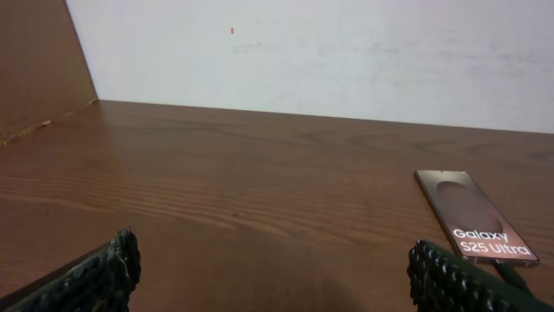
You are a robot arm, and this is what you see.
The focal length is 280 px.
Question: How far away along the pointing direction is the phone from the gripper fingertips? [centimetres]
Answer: Roughly 16.6 cm.

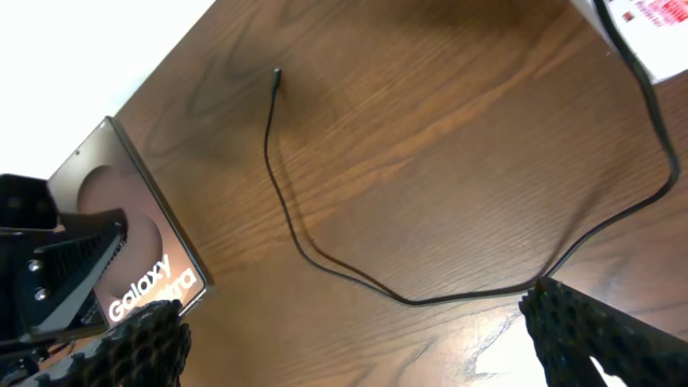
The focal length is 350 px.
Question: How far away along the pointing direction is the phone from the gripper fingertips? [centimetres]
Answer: Roughly 16.1 cm.

